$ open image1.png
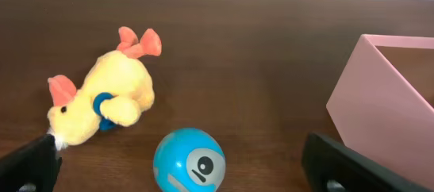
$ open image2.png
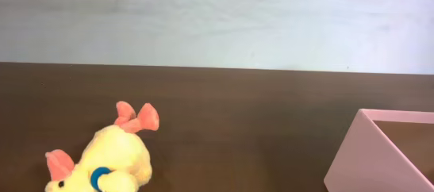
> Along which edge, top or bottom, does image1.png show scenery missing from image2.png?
bottom
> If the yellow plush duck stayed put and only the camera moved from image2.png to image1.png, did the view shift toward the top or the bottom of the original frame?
the bottom
